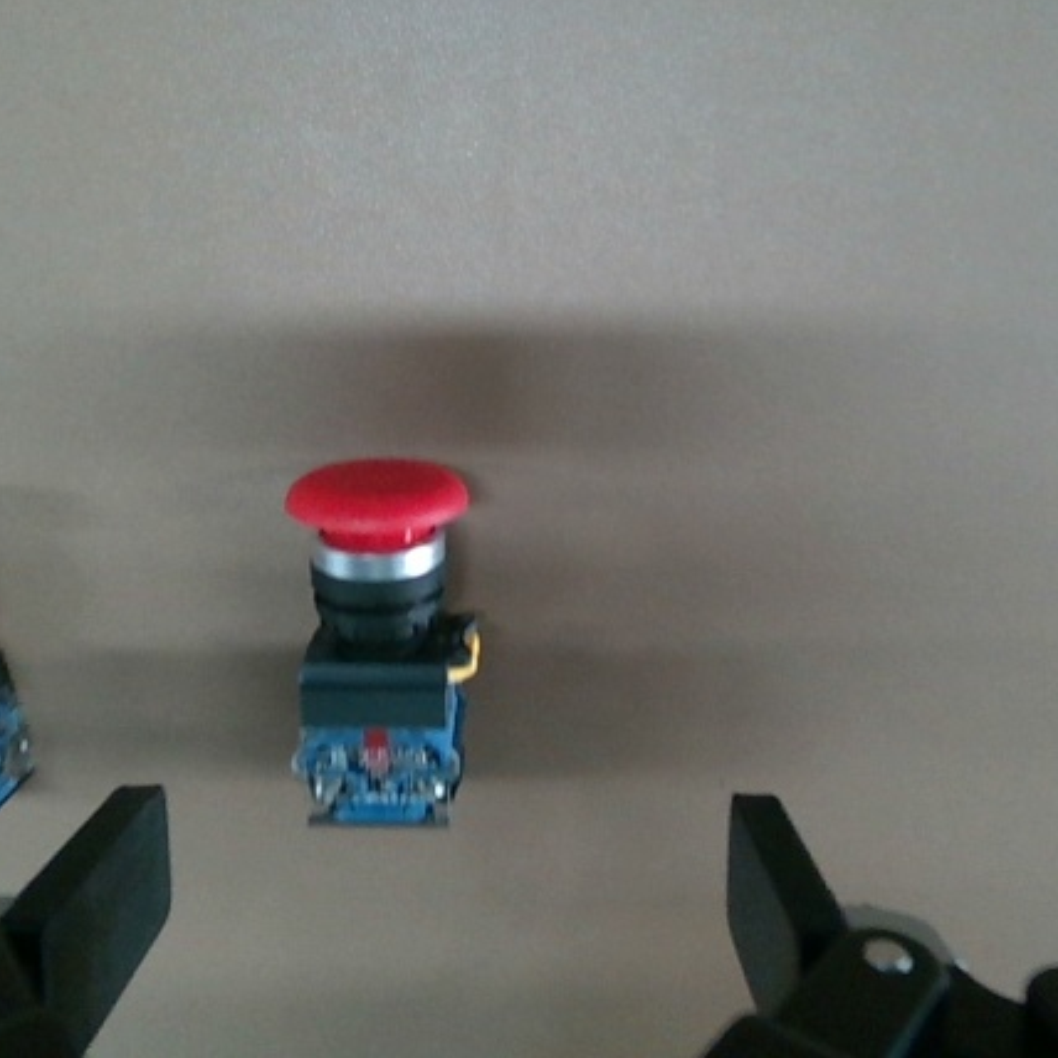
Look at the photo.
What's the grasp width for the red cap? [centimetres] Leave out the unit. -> 3.8
